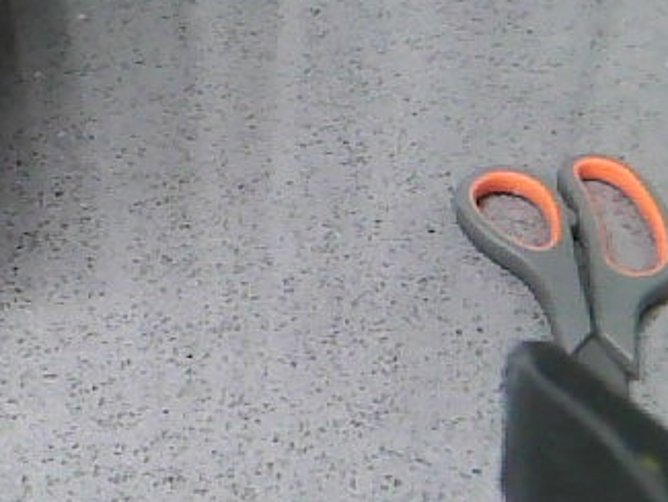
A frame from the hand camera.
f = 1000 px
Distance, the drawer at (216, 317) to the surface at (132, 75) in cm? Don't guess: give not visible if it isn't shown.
not visible
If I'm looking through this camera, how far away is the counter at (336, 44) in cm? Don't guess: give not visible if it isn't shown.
47.8 cm.
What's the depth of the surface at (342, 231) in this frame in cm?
39.0 cm.
